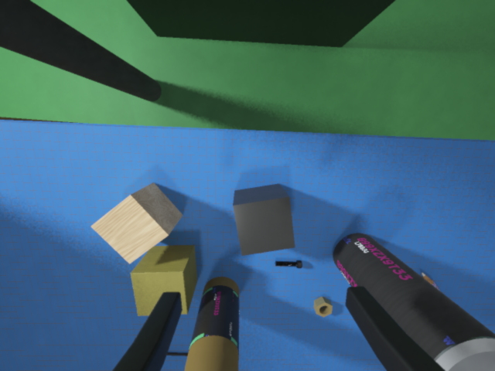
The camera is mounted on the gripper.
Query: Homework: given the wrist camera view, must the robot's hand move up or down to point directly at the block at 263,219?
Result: Up.
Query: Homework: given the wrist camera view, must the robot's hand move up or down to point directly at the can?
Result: Down.
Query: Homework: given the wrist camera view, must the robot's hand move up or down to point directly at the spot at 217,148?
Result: Up.
